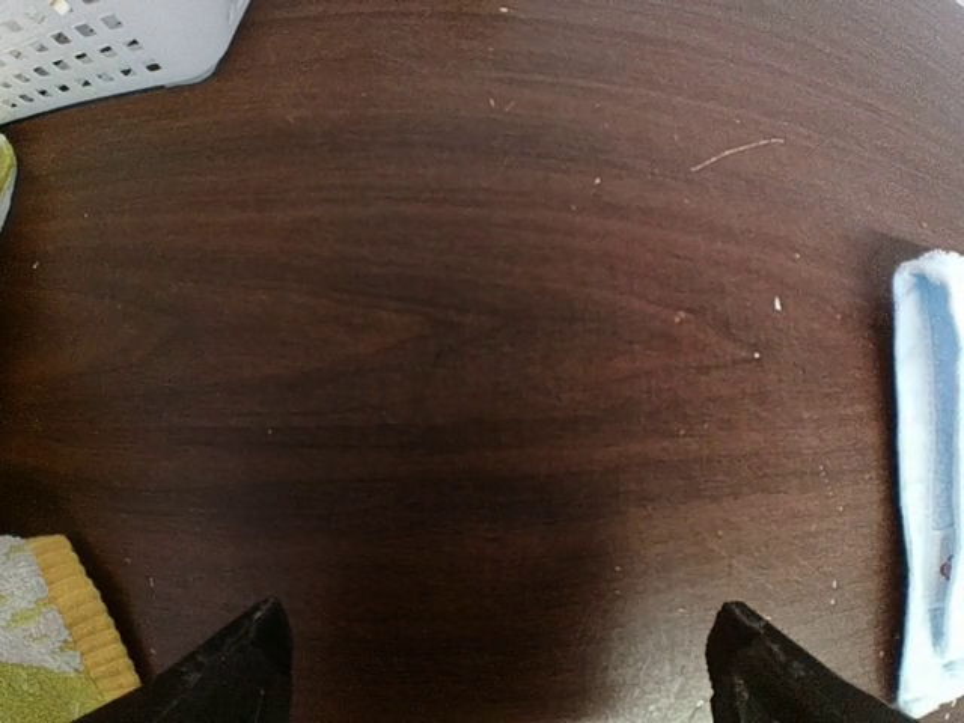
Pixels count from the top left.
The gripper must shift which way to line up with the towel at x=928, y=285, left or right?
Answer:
To reach the towel at x=928, y=285, the hand has to go right.
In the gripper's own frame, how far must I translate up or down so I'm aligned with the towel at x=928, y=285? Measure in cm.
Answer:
For the arm to point straight at the towel at x=928, y=285, its up/down shift in the gripper's own frame is 5.9 centimetres up.
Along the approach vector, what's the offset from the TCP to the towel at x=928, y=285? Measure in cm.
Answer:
Moving straight along its axis, the tool tip reaches the level of the towel at x=928, y=285 after 8.9 centimetres.
